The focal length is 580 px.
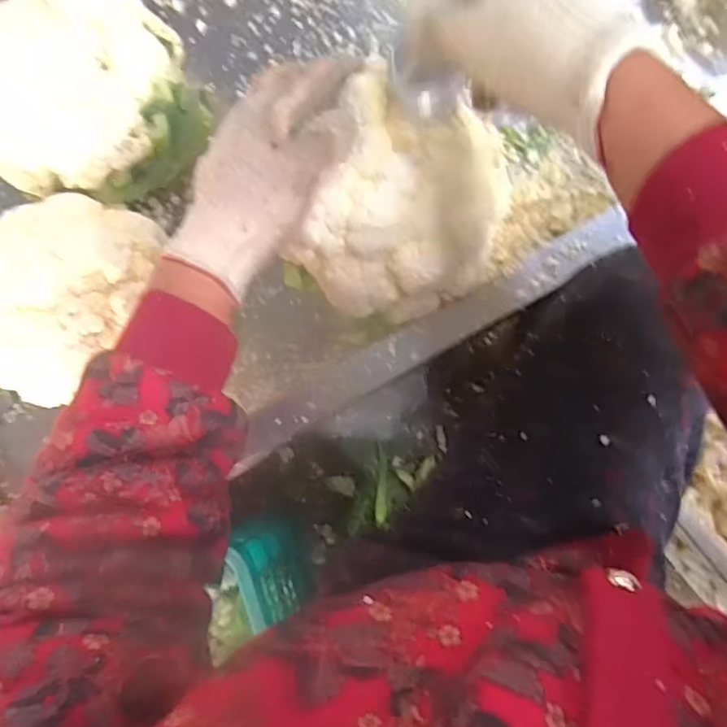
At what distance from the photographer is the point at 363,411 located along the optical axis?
76.7 cm

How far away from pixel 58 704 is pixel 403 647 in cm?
13.3

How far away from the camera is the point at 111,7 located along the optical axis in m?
0.464

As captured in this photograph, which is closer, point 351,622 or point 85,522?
point 351,622

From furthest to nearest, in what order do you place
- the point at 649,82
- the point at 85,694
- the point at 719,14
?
the point at 719,14, the point at 649,82, the point at 85,694

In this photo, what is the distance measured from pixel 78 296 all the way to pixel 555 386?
343 millimetres

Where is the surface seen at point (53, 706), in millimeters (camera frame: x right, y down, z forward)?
(-115, 127, 216)

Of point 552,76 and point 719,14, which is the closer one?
point 552,76

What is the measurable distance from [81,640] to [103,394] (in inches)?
4.76

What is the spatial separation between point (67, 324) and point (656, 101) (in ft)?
1.280

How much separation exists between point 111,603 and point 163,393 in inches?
4.19

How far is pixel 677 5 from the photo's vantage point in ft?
1.693

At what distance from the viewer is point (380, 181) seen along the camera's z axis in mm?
373

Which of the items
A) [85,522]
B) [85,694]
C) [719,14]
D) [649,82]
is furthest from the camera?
[719,14]

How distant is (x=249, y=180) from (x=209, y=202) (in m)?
0.033

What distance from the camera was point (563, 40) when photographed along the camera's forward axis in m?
0.269

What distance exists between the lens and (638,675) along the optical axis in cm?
20.3

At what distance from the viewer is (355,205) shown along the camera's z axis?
1.210 ft

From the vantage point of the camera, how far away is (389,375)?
1.488 ft

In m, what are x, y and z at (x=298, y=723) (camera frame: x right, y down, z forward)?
(-0.023, 0.127, 0.207)

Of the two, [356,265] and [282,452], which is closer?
[356,265]

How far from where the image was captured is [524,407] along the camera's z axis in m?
0.397

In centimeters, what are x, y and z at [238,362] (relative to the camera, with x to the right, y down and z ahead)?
(-11.5, -0.1, 53.7)
